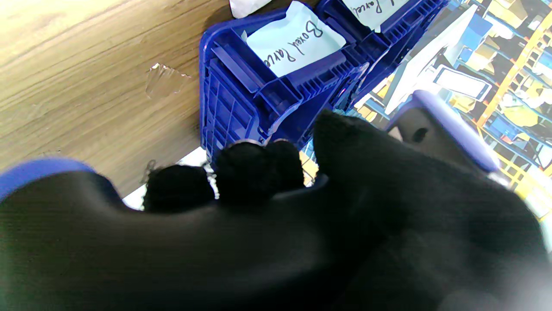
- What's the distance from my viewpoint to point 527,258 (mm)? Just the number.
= 61
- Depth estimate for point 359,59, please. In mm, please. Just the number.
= 333
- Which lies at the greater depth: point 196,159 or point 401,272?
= point 196,159
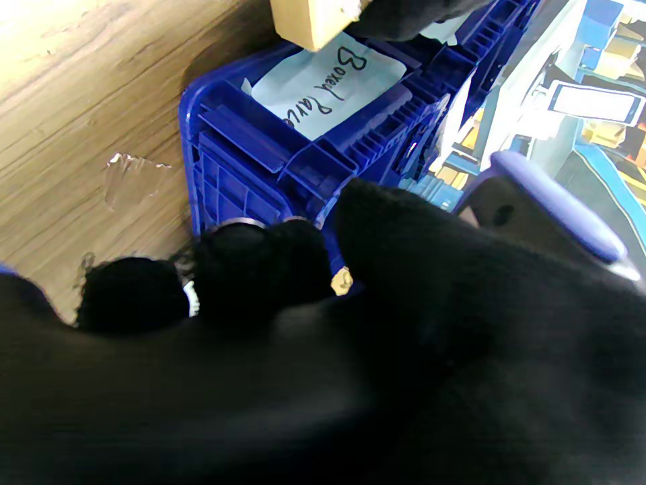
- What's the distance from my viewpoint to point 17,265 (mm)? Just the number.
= 243
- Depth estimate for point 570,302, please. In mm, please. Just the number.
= 72
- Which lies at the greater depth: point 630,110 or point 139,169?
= point 630,110
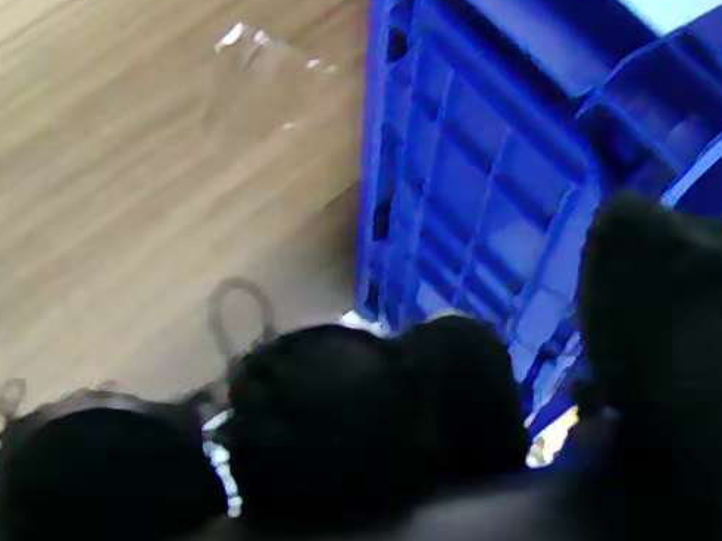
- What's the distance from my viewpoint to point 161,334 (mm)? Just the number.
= 408
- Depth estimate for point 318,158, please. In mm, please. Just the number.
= 385
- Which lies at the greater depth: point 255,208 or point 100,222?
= point 255,208
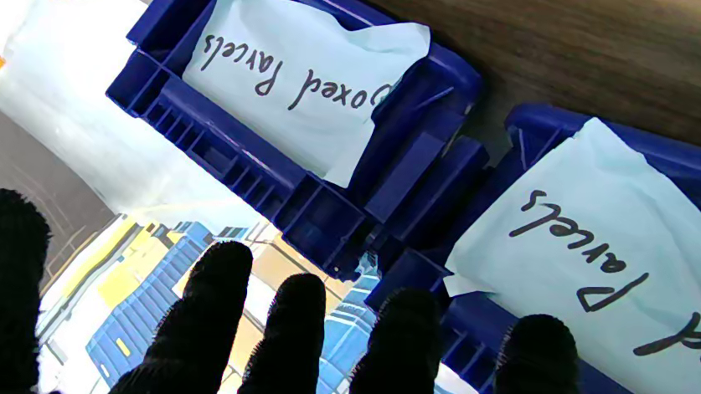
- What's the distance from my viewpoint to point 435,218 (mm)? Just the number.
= 255
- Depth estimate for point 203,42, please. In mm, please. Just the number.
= 289
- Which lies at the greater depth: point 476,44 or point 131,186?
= point 131,186
